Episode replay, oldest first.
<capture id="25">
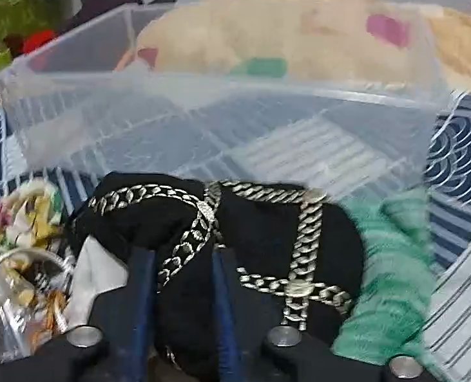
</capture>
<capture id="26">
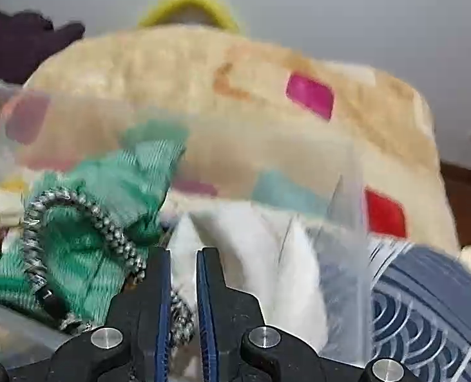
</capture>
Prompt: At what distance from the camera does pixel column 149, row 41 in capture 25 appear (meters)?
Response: approx. 0.336 m

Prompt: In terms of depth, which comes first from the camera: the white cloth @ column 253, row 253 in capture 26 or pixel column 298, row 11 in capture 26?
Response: the white cloth @ column 253, row 253 in capture 26

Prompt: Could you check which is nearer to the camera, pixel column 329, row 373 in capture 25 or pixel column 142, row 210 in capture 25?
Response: pixel column 329, row 373 in capture 25

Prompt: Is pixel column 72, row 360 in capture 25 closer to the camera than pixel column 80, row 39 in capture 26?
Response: yes

